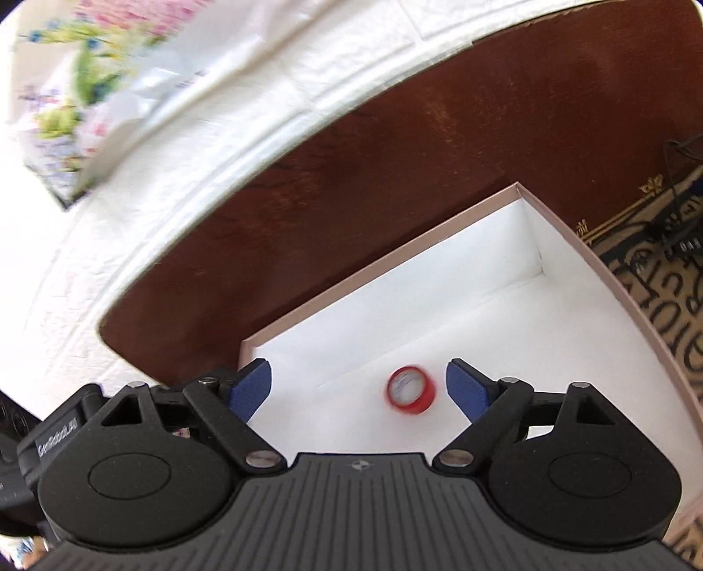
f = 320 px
- the white brick wall located at x=132, y=220 camera depth: 25.7 centimetres
- far object the surface at x=81, y=333 vs the surface at x=378, y=100: The surface at x=81, y=333
- the surface at x=99, y=378 distance from lens: 38.7 centimetres
